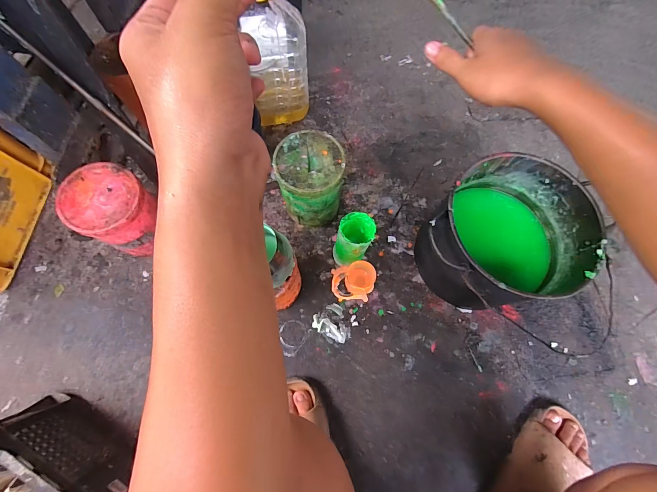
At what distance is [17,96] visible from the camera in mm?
523

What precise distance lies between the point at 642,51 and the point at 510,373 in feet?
3.30

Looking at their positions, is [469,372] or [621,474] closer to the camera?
[621,474]

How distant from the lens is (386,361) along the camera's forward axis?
0.64m

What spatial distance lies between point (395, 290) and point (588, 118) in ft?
1.55

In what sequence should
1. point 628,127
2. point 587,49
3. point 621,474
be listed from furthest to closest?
point 587,49
point 621,474
point 628,127

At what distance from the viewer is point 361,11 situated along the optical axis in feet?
3.09

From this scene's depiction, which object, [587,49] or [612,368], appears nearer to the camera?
[612,368]

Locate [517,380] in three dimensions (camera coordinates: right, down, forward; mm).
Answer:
(383, 273, 632)

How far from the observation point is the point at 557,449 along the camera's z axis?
0.56 meters

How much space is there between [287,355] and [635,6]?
1429mm

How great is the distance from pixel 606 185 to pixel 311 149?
439 mm

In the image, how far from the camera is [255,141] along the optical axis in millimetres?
168

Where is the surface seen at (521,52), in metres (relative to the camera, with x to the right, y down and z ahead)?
(0.178, -0.179, 0.287)

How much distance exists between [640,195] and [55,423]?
87.1 centimetres

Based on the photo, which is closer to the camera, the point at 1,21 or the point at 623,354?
the point at 1,21

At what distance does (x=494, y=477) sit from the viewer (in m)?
0.60

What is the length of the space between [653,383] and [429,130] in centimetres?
72.4

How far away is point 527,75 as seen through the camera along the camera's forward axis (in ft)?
0.93

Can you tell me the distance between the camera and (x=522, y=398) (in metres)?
0.62

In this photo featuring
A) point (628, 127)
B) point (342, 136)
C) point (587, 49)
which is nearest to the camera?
point (628, 127)

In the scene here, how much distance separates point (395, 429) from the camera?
0.61 metres

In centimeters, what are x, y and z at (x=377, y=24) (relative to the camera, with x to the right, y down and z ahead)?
(14.6, -66.1, 92.6)
